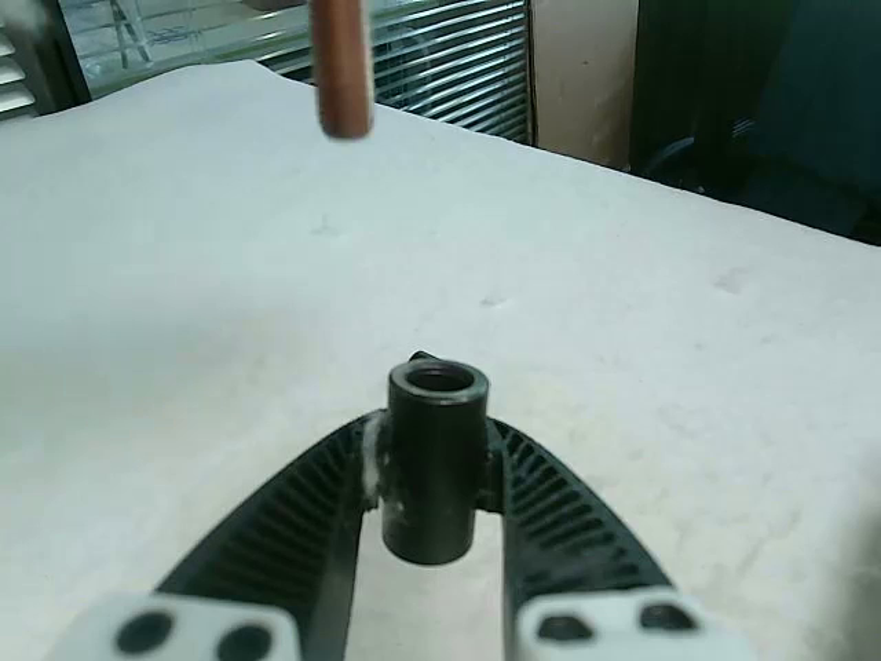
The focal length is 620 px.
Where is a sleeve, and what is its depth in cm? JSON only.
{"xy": [437, 453], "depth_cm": 12.2}
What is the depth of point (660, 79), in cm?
161.8
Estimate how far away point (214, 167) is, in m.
0.486
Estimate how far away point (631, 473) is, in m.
0.259
